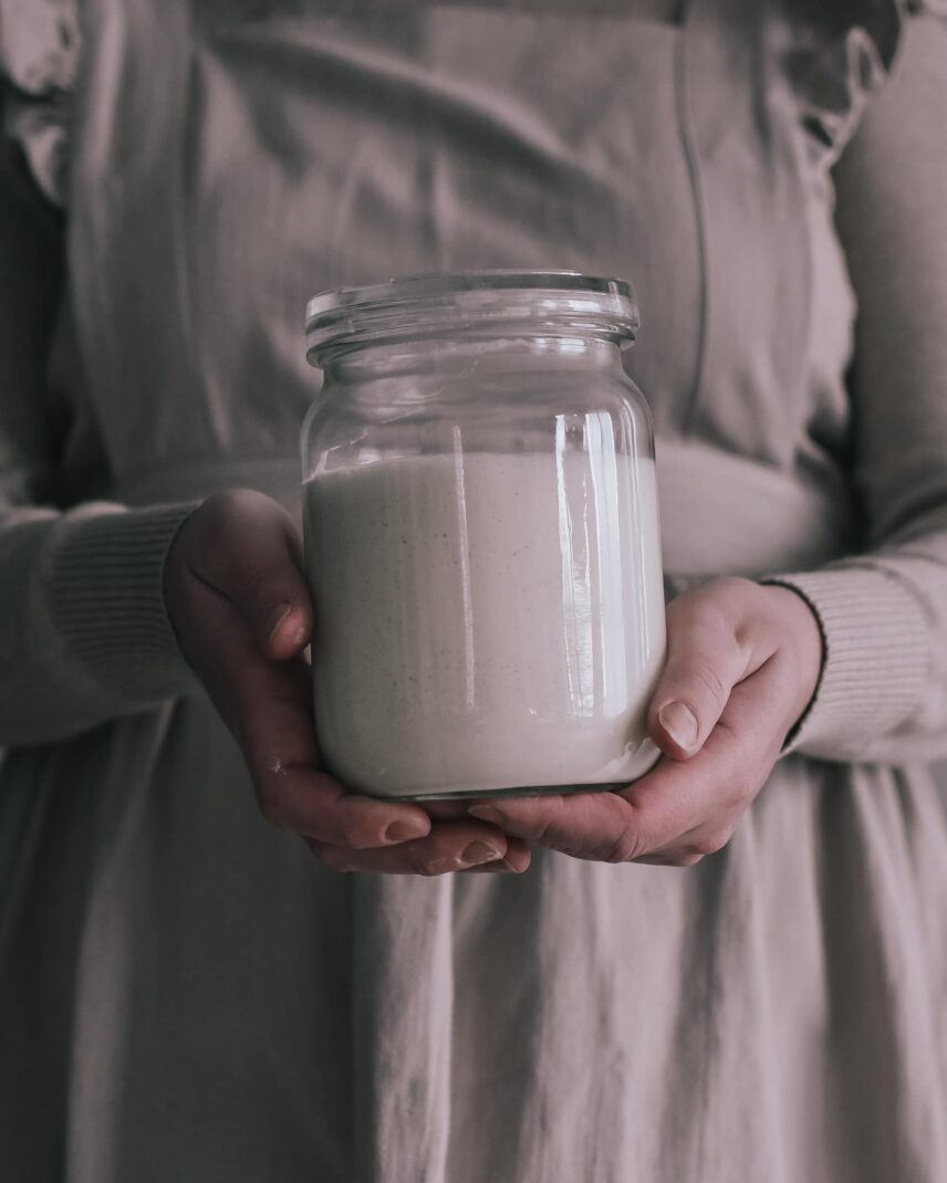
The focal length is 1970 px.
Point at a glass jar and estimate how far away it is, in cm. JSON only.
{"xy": [479, 537], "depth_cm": 53.1}
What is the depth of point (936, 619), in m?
0.677
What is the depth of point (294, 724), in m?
0.578
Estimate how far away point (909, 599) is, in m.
0.670
